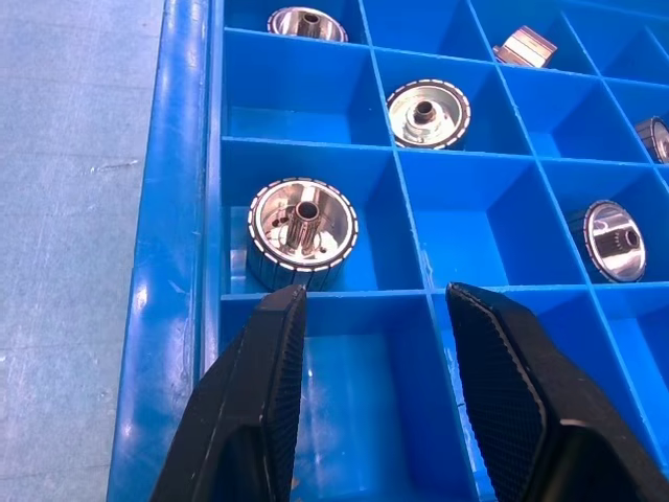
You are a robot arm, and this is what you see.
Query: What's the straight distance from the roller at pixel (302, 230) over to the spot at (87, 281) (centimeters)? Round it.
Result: 9 cm
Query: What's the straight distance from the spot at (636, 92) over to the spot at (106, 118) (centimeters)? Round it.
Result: 25 cm
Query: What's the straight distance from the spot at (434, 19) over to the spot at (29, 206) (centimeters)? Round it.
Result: 19 cm
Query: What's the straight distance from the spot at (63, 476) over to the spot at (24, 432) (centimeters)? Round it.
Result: 2 cm
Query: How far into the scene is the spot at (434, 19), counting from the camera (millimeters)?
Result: 196 mm
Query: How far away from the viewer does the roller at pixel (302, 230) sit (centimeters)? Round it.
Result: 13 cm
